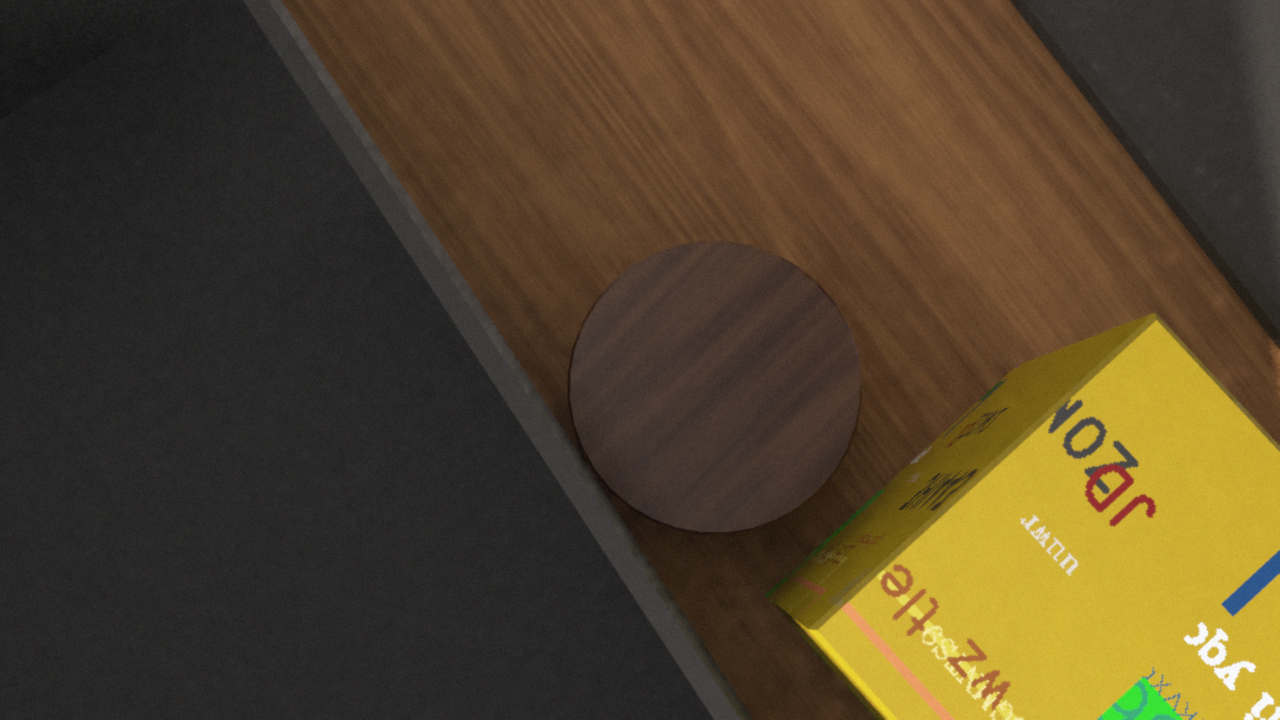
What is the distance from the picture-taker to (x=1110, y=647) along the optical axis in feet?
0.771

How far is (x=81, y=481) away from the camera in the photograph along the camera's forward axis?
32.7cm

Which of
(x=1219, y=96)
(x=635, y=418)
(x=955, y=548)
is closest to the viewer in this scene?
(x=955, y=548)

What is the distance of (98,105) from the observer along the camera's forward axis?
0.333 meters

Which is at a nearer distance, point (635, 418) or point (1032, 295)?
point (635, 418)

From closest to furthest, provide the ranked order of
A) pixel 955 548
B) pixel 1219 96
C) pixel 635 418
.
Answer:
pixel 955 548
pixel 635 418
pixel 1219 96

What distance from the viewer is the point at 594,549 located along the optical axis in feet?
1.068

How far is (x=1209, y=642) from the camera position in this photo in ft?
0.770

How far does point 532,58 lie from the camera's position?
1.103ft

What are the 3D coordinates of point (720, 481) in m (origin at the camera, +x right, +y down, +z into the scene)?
(0.014, 0.021, 0.298)

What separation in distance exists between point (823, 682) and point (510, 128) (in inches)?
4.69

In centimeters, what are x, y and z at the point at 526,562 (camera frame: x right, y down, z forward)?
(-2.1, 3.7, 32.5)

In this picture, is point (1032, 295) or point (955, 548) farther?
point (1032, 295)

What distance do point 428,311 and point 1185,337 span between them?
0.465 ft

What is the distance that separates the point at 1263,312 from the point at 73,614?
225 millimetres

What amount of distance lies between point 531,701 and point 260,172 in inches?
4.36

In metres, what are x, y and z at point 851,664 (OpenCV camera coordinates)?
(0.028, 0.040, 0.235)

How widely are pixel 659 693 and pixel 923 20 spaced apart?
0.446ft

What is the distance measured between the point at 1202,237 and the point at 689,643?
5.49 inches

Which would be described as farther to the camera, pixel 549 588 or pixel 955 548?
pixel 549 588

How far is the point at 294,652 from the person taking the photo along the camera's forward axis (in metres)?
0.324

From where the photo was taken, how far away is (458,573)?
12.81 inches

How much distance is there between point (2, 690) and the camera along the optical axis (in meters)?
0.324
